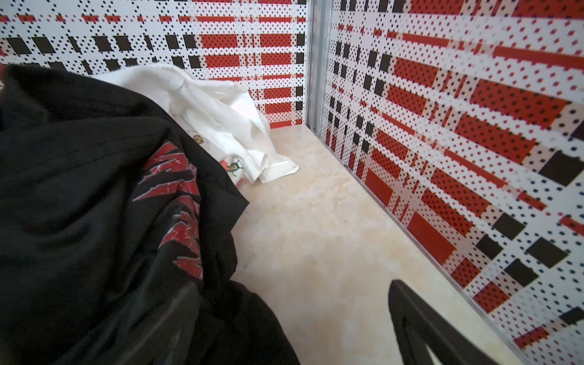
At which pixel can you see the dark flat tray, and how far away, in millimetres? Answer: I don't see the dark flat tray anywhere in the frame.
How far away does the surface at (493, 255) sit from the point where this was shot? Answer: 221 mm
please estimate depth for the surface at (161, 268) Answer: 105 mm
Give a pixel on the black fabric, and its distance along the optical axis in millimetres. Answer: (94, 205), 96 mm
